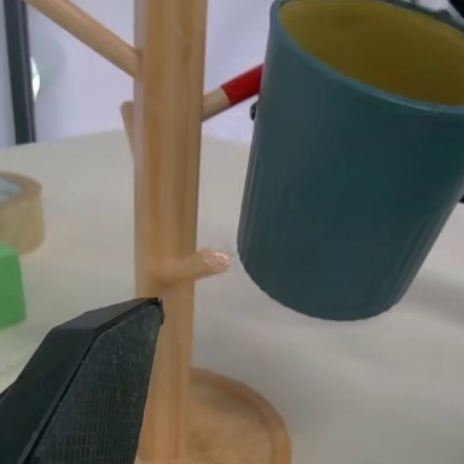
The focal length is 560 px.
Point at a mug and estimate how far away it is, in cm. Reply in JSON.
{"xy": [385, 103], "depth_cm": 16.8}
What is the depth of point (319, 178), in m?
0.194
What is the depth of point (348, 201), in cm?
19.6
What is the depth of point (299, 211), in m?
0.206
